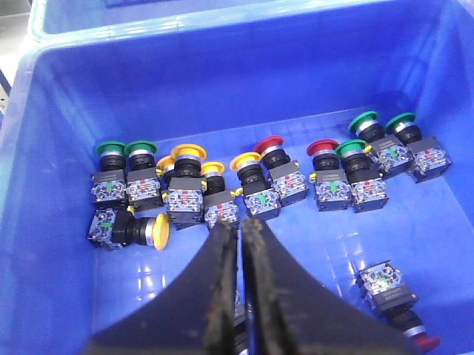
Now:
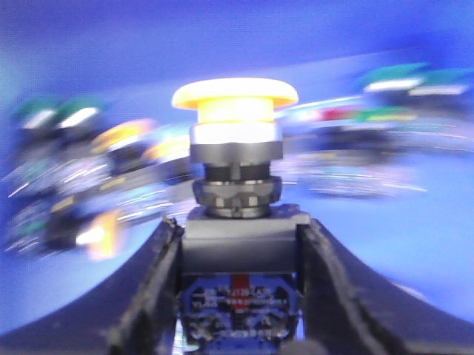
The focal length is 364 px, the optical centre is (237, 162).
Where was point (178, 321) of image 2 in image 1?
moved
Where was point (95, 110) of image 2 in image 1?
[147, 152]
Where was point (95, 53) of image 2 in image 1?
[152, 108]
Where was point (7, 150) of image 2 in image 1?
[86, 177]
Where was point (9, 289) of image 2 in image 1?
[82, 275]
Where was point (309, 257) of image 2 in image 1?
on the gripper
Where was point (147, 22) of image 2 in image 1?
[188, 86]
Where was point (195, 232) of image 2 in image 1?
moved
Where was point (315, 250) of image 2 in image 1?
on the gripper
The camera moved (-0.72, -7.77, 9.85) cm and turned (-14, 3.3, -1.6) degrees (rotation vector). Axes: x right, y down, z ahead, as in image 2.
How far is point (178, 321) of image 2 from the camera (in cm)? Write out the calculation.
Match in image 1: it moved, so can't triangulate
Depth: about 10.3 cm
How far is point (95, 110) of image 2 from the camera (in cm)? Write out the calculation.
Match in image 1: (147, 152)
Lens distortion: small
Corrected for the turn = (147, 152) rotated by (14, -3.3, 1.6) degrees = (122, 57)
Disparity in y = 57 - 110 = -53 px
Pixels from centre = 57 - 162 = -105 px
Depth = (focal length * move down - pixels from centre * move ahead) / disparity = (364 * (-7.77) - (-105) * 9.85) / (-53) = (-2828.28 - (-1034.25)) / (-53) = -1794.03 / (-53) = 33.8 cm
